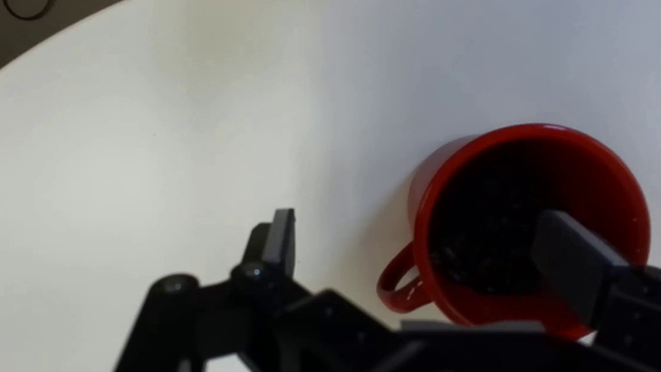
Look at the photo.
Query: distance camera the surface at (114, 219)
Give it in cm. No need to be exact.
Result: 28cm
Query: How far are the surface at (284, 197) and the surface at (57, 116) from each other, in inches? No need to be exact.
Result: 6in
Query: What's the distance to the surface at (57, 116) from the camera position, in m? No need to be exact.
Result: 0.27m
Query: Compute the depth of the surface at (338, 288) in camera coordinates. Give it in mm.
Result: 275mm
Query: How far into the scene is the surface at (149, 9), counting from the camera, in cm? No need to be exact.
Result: 26cm
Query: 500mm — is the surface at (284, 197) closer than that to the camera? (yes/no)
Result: Yes
